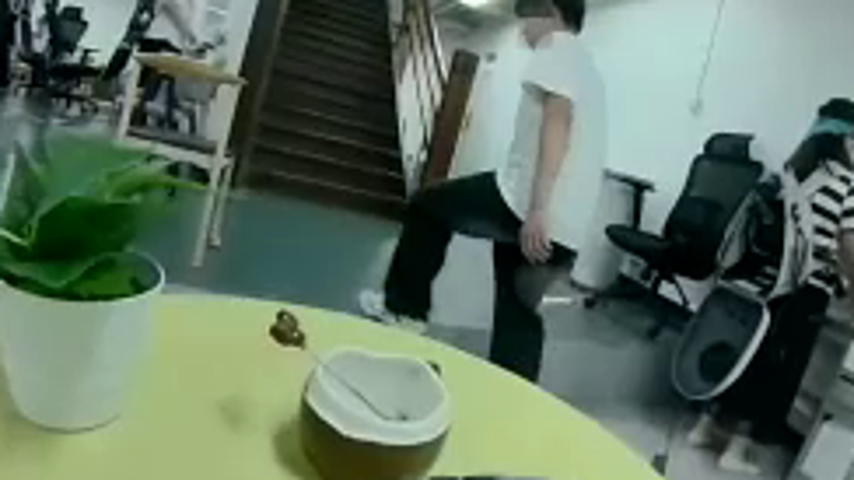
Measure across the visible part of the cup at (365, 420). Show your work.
True size ~ 9.2 cm
Opposite edges: (299, 420), (449, 420)
Apparent size = 449 - 299 = 150 px
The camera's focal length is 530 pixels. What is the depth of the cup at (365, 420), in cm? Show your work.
Distance from the camera = focal length * true size / apparent size = 530 * 9.2 / 150 = 32.5 cm
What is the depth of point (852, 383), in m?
1.54
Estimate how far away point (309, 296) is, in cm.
183.0
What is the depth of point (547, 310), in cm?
241.9
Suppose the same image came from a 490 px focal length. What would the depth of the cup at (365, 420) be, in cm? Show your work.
Distance from the camera = focal length * true size / apparent size = 490 * 9.2 / 150 = 30.1 cm
